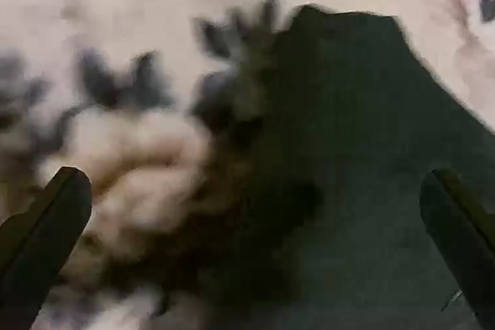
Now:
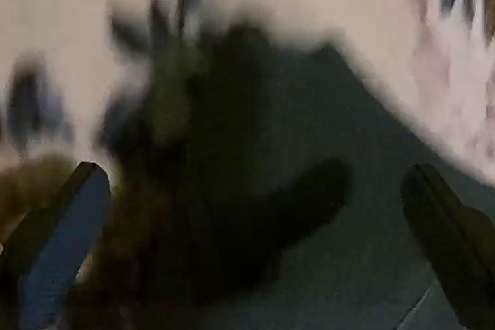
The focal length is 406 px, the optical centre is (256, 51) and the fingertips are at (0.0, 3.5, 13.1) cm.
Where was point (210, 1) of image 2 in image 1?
[276, 14]
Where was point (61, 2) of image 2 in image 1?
[168, 17]
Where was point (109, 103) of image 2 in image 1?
[203, 88]
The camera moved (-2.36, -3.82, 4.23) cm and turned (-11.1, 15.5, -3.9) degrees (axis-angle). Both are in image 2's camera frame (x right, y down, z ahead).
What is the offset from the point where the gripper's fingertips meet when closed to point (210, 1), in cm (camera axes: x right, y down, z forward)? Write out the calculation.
Same point in image 1: (276, 14)
Lens distortion: small
With the camera's turn undone = (276, 14) rotated by (11.1, -15.5, 3.9) degrees = (169, -72)
Shift in y = -72 − 1 = -73 px
Pixels from centre = -72 − 51 = -123 px
Depth = (focal length × move down − pixels from centre × move ahead) / shift = (406 × (-3.82) − (-123) × 4.23) / (-73) = (-1550.92 − (-520.29)) / (-73) = -1030.63 / (-73) = 14.1 cm
Right of the camera = (x − centre x) × depth / focal length = (210 − 256) × 14.1 / 406 = -1.6 cm
Down from the camera = (y − centre y) × depth / focal length = (1 − 51) × 14.1 / 406 = -1.7 cm
Offset = (right, down, depth) − fingertips = (-1.6, -1.7, 14.1) − (0.0, 3.5, 13.1) = (-1.6, -5.2, 1.0) cm
If I closed now, would that point be between the fingertips? no
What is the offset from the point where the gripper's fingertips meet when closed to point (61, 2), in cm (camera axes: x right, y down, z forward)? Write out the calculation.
Same point in image 1: (168, 17)
Lens distortion: large, but it mostly cancels out here
With the camera's turn undone = (168, 17) rotated by (11.1, -15.5, 3.9) degrees = (42, -84)
Shift in y = -84 − 2 = -86 px
Pixels from centre = -84 − 51 = -135 px
Depth = (focal length × move down − pixels from centre × move ahead) / shift = (406 × (-3.82) − (-135) × 4.23) / (-86) = (-1550.92 − (-571.05)) / (-86) = -979.87 / (-86) = 11.4 cm
Right of the camera ≈ -6.0 cm
Down from the camera ≈ -1.5 cm
Offset = (right, down, depth) − fingertips = (-6.0, -1.5, 11.4) − (0.0, 3.5, 13.1) = (-6.0, -5.0, -1.7) cm
If I closed now, would that point be between the fingertips? no
